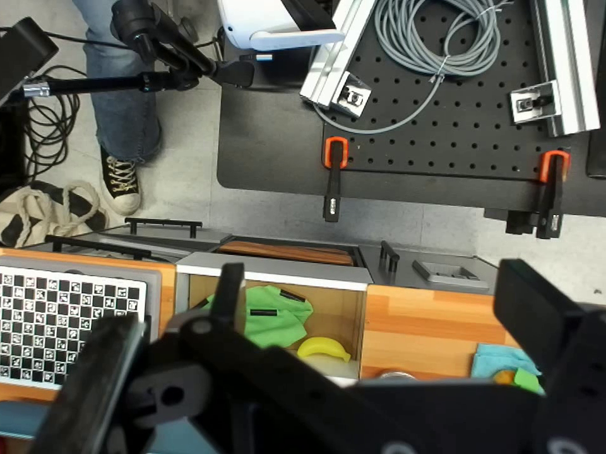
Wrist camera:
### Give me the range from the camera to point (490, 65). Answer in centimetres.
~55.7 cm

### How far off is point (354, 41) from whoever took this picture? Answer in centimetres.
~55.4 cm

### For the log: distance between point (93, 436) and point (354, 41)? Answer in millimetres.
~550 mm

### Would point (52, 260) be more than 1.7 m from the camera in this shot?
No

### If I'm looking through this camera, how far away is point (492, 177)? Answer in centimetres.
~58.5 cm

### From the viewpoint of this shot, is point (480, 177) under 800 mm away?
Yes

